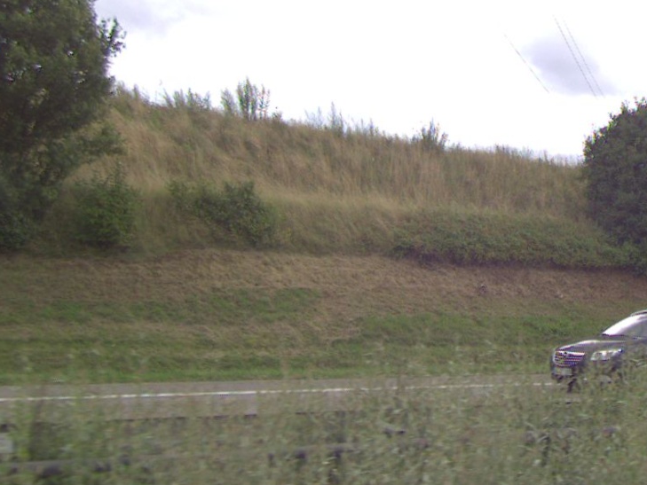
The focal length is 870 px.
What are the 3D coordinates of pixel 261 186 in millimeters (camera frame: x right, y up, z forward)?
(-1671, 1505, 25482)

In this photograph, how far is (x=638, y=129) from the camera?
30162 millimetres

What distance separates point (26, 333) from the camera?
1788 centimetres

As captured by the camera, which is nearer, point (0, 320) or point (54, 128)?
point (0, 320)

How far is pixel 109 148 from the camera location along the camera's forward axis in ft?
77.3

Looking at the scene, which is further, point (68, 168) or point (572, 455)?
point (68, 168)

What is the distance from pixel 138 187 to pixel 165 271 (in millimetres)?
3173

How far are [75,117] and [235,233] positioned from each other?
4.51 meters

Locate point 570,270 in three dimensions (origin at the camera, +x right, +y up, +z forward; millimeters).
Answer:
(7748, -837, 26672)

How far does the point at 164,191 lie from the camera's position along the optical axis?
2334 centimetres

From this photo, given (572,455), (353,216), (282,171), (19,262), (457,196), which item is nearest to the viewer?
(572,455)

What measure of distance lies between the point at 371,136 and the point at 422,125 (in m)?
2.39

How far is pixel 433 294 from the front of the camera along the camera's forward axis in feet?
76.5

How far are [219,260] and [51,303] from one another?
172 inches

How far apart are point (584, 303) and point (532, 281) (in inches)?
65.9

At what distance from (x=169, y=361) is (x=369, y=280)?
259 inches

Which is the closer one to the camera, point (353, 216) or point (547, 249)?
point (353, 216)

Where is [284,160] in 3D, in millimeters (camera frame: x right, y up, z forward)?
(-1196, 2592, 29749)

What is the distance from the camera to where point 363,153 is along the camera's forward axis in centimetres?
3194

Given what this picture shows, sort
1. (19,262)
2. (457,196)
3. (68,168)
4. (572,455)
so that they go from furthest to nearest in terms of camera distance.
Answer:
(457,196)
(68,168)
(19,262)
(572,455)

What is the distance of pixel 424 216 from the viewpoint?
25962 millimetres

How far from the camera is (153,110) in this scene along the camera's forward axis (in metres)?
30.1

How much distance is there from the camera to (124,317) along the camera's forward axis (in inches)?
753
